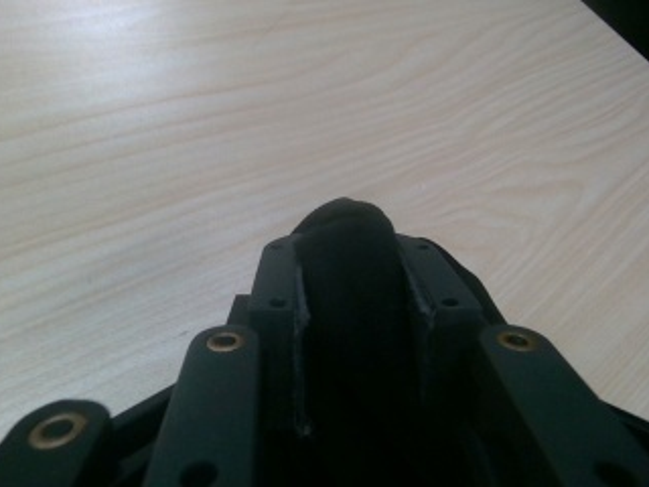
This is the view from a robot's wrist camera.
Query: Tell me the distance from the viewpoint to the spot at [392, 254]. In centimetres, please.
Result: 9.4
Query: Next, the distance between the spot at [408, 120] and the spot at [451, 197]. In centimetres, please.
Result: 5.2
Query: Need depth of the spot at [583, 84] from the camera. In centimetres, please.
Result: 33.2
